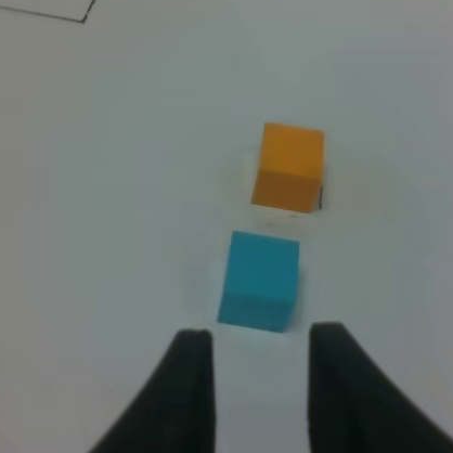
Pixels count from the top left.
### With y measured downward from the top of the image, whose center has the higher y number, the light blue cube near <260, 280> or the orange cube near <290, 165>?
the light blue cube

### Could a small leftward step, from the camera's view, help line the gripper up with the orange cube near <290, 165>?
no

